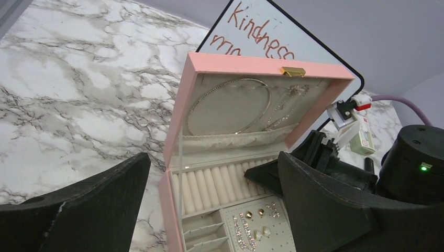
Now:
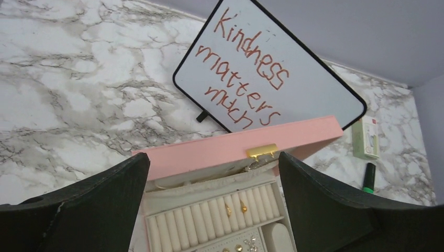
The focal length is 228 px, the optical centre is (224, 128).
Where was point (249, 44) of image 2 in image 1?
[259, 32]
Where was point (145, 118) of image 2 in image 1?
[161, 100]
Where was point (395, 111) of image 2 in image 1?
[380, 117]
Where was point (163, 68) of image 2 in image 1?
[176, 61]
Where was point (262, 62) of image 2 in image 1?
[270, 47]
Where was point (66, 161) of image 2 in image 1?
[84, 130]
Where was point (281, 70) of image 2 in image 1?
[287, 52]
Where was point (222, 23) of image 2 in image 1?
[235, 14]
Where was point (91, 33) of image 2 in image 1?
[113, 28]
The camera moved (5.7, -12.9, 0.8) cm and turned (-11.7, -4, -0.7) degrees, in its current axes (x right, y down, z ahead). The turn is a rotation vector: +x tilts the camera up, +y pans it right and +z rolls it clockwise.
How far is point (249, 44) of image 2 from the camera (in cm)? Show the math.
Same point in image 1: (259, 32)
Lens distortion: small
Without the rotation = (259, 32) rotated by (11.7, 4, 0.7) degrees = (282, -30)
Shift in y = -30 - 44 = -74 px
Pixels from centre = -30 - 128 = -158 px
Depth = (focal length × move down - pixels from centre × move ahead) / shift = (228 × (-12.9) - (-158) × 0.8) / (-74) = (-2941.2 - (-126.4)) / (-74) = -2814.8 / (-74) = 38.0 cm
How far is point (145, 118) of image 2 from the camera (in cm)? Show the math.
Same point in image 1: (161, 100)
Lens distortion: small
Without the rotation = (161, 100) rotated by (11.7, 4, 0.7) degrees = (176, 51)
Shift in y = 51 - 118 = -67 px
Pixels from centre = 51 - 128 = -77 px
Depth = (focal length × move down - pixels from centre × move ahead) / shift = (228 × (-12.9) - (-77) × 0.8) / (-67) = (-2941.2 - (-61.6)) / (-67) = -2879.6 / (-67) = 43.0 cm
